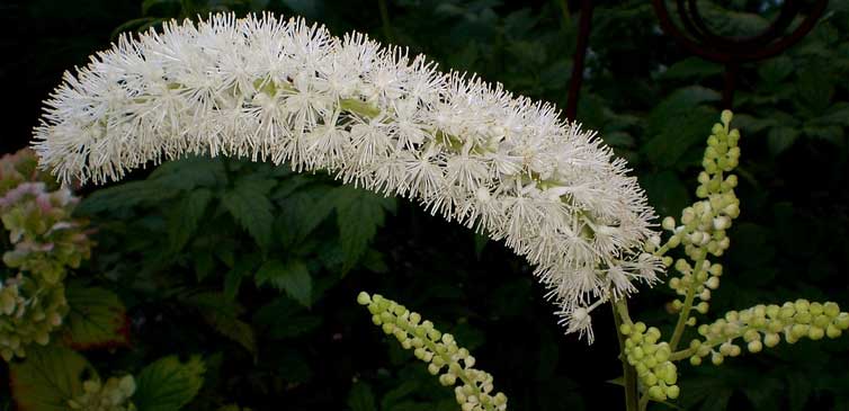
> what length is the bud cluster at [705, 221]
The estimated length of the bud cluster at [705, 221] is 5.3 cm.
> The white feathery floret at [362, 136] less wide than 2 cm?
Nope.
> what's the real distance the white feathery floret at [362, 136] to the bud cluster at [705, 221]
The distance from the white feathery floret at [362, 136] to the bud cluster at [705, 221] is 9.2 cm.
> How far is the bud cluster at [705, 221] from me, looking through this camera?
The depth at the bud cluster at [705, 221] is 31.5 cm.
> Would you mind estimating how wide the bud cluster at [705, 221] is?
Side to side, the width of the bud cluster at [705, 221] is about 1.6 cm.
